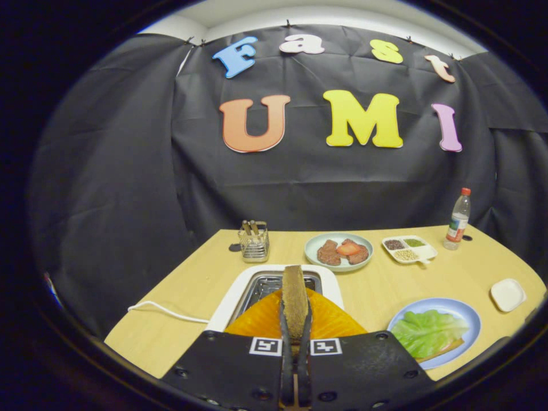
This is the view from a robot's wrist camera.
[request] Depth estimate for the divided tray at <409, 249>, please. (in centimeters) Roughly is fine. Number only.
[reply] 43
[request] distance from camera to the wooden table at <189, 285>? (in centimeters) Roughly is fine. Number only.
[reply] 41
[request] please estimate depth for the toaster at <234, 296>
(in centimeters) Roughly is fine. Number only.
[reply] 17
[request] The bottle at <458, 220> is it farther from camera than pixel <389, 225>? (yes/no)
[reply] No.
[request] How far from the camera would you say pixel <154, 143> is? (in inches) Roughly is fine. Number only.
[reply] 25
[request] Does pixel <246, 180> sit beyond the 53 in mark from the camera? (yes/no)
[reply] No.
